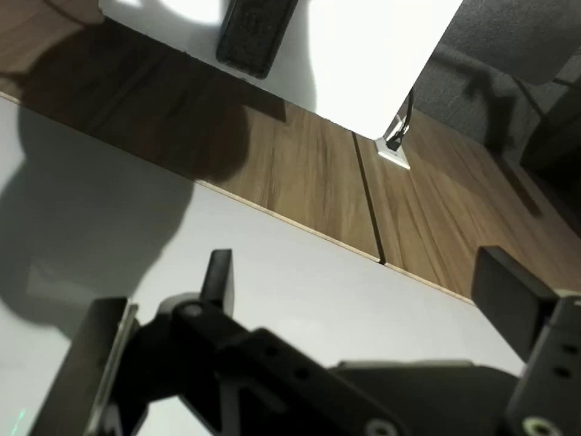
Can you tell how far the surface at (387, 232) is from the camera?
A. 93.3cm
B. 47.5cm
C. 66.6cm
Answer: C
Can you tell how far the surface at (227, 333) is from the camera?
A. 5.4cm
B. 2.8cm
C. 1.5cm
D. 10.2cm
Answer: D
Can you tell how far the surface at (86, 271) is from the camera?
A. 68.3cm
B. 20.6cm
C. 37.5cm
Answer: C
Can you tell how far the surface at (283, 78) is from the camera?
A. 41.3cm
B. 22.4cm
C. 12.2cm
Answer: A
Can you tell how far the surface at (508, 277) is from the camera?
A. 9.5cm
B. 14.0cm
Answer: B
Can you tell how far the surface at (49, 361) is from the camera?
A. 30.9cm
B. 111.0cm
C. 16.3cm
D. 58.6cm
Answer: A
